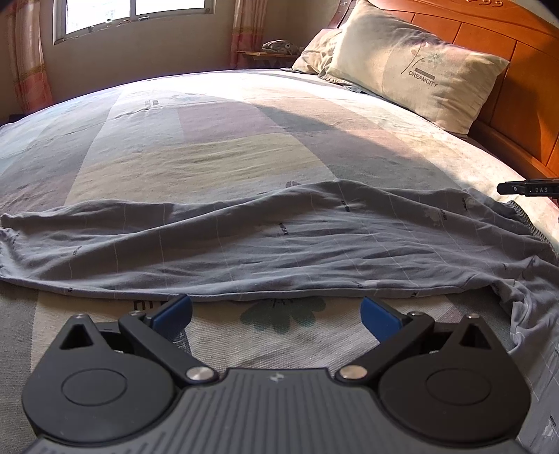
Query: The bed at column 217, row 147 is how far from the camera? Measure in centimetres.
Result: 36.0cm
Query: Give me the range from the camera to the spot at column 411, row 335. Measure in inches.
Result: 2.9in
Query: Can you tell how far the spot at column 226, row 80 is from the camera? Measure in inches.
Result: 32.3in
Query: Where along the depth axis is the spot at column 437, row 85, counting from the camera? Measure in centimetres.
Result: 58.3cm
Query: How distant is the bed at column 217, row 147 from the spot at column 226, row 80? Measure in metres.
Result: 0.642m
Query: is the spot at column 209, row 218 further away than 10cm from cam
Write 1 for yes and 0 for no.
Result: 1
